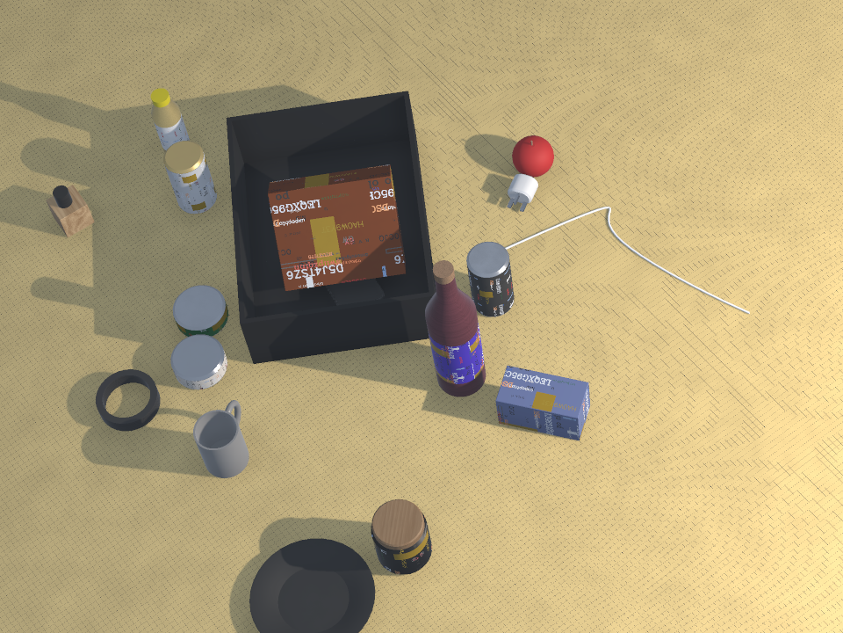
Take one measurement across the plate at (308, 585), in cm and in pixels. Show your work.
Actual span ~ 18.0 cm
Endpoints: (252, 585), (374, 585)
Apparent span = 374 - 252 = 122 px
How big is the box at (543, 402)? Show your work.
Actual span ~ 13.6 cm
Endpoints: (498, 393), (587, 412)
Apparent span = sqrt((587 - 498)**2 + (412 - 393)**2) = 91 px
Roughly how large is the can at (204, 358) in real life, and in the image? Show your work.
Actual span ~ 8.4 cm
Endpoints: (174, 374), (223, 349)
Apparent span = sqrt((223 - 174)**2 + (374 - 349)**2) = 55 px
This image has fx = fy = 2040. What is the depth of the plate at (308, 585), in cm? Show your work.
Distance from the camera = focal length * actual span / apparent span = 2040 * 18.0 / 122 = 301.0 cm
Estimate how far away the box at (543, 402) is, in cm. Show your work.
Distance from the camera = focal length * actual span / apparent span = 2040 * 13.6 / 91 = 304.9 cm
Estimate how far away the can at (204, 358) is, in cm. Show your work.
Distance from the camera = focal length * actual span / apparent span = 2040 * 8.4 / 55 = 311.6 cm
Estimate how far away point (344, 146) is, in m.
3.400
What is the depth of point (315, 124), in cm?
334.3
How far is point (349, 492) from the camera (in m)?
3.065
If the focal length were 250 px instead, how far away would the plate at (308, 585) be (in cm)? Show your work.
Distance from the camera = focal length * actual span / apparent span = 250 * 18.0 / 122 = 36.9 cm
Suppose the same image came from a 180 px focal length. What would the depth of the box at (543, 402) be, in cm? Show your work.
Distance from the camera = focal length * actual span / apparent span = 180 * 13.6 / 91 = 26.9 cm
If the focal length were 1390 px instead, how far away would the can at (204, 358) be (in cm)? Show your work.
Distance from the camera = focal length * actual span / apparent span = 1390 * 8.4 / 55 = 212.3 cm
